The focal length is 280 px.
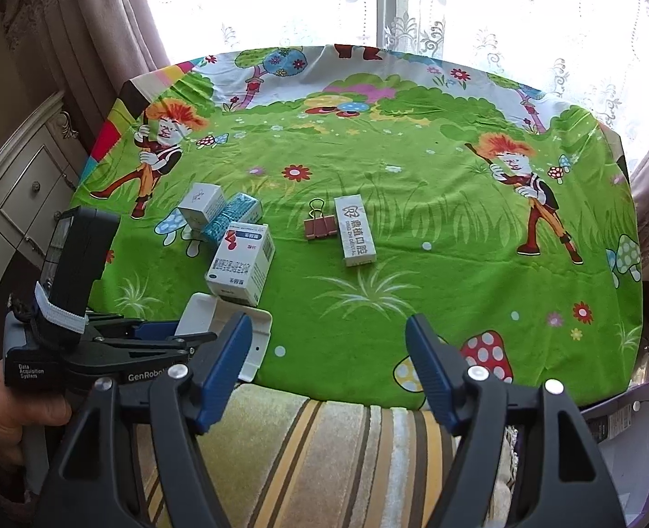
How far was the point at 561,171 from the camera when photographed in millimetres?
319

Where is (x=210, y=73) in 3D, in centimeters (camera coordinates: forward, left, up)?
(49.0, 26.3, 42.3)

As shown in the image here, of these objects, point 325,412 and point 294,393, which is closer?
point 325,412

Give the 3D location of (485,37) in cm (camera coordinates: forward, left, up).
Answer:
(39.3, -36.2, 49.8)

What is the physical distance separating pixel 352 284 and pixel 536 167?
1.213 feet

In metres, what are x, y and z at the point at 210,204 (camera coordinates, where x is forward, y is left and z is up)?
(0.280, 0.123, 0.062)

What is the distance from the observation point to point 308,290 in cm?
26.5

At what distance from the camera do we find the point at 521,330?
222 mm

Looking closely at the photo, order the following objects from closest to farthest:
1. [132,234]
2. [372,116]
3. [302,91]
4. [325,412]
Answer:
[325,412] < [132,234] < [372,116] < [302,91]

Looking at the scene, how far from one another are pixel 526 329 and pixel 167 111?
0.635 meters

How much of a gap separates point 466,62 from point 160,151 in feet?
2.211

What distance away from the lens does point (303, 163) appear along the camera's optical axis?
1.186 ft

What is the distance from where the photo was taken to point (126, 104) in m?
0.342

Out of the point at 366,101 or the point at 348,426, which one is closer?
the point at 348,426

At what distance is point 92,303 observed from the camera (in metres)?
0.263

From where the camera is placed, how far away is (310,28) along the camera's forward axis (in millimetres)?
516

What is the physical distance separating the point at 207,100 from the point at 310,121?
0.804ft

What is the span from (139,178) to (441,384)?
1.562ft

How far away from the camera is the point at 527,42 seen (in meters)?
0.357

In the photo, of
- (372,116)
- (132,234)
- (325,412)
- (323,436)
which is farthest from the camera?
(372,116)

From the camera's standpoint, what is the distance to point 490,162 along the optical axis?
1.143 feet

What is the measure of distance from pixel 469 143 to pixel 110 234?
1.520ft

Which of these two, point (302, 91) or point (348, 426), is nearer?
point (348, 426)
